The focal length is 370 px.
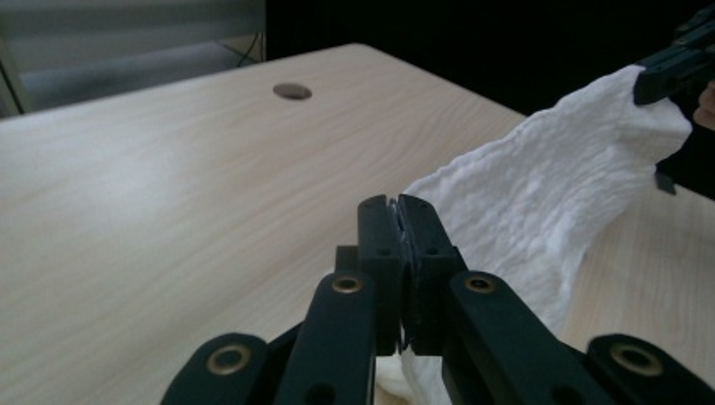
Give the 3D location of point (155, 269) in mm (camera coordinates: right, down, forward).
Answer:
(-131, 43, 237)

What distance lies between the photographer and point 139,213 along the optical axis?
26.9 centimetres

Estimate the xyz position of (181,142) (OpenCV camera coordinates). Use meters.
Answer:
(-0.166, -0.057, 0.343)

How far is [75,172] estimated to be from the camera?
0.288 meters

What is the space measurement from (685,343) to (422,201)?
0.299 meters

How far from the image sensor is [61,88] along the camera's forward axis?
54.73 inches

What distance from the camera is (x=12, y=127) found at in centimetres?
31.4

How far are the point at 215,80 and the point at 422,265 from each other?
44.5 centimetres

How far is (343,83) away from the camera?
512 mm

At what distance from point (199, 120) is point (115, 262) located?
187 mm

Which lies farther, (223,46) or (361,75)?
(223,46)

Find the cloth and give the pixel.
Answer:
[542,203]

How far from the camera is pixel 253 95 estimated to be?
0.436 m

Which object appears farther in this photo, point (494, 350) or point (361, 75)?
point (361, 75)

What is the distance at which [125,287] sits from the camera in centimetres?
22.3

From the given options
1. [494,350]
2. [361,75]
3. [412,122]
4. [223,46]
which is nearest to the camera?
[494,350]

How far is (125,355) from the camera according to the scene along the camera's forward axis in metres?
0.194

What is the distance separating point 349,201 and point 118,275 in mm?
178
